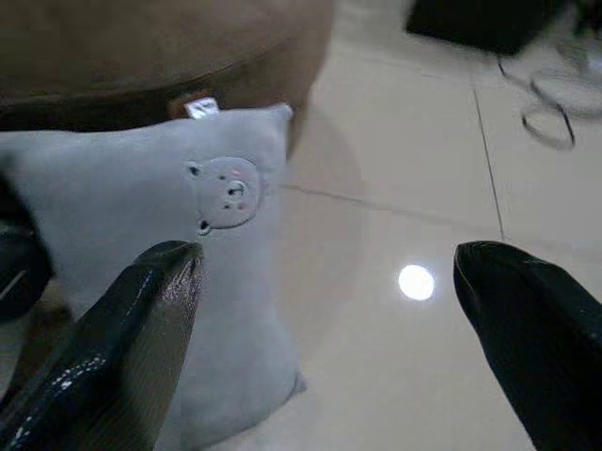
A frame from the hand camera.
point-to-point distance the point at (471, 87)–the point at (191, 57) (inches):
34
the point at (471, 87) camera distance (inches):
40
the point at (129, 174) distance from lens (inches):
13
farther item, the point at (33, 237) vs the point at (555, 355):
point at (33, 237)
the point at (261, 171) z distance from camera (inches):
15
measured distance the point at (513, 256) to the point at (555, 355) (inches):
1
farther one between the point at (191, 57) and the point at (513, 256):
point at (191, 57)
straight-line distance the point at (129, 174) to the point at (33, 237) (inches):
5
